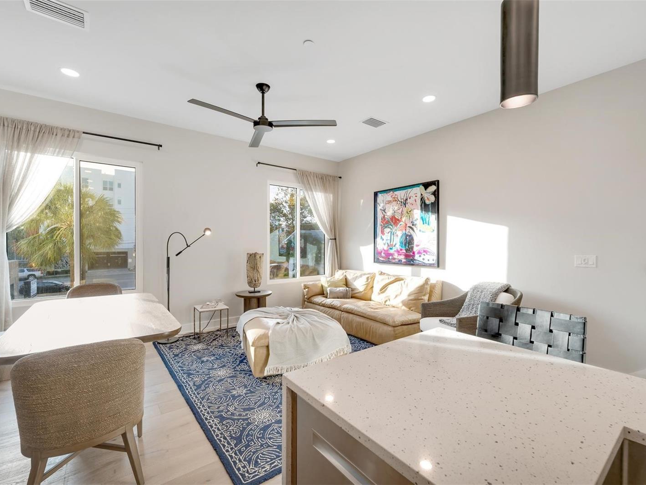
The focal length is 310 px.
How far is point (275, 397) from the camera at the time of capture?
2525mm

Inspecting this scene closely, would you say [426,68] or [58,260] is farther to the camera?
[58,260]

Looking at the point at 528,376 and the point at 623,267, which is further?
the point at 623,267

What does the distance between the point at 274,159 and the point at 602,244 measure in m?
4.27

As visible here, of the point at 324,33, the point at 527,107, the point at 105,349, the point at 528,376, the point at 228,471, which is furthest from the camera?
the point at 527,107

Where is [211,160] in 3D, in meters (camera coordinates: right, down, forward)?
(-1.61, -1.19, 4.44)

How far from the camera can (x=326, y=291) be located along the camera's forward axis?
4.95m

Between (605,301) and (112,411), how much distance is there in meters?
3.75

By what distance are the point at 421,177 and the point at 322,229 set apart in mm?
1993

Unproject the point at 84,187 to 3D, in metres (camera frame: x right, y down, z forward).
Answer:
(-2.79, -0.65, 3.61)

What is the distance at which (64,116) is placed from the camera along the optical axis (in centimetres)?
345

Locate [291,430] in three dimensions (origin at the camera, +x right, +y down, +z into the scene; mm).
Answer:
(-99, 586, 958)

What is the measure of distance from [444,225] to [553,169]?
1.35 metres

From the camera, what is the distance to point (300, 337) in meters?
2.93

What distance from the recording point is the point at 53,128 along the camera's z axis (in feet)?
11.0

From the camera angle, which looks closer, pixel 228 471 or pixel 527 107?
pixel 228 471

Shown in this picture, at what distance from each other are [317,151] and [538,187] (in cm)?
328

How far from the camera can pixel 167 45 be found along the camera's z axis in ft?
7.96

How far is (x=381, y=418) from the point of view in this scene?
742 mm

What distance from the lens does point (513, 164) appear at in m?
3.34

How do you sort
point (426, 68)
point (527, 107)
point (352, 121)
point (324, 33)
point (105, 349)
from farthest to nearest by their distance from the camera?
point (352, 121)
point (527, 107)
point (426, 68)
point (324, 33)
point (105, 349)

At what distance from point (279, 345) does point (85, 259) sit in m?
2.59

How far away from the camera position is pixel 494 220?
11.6 ft
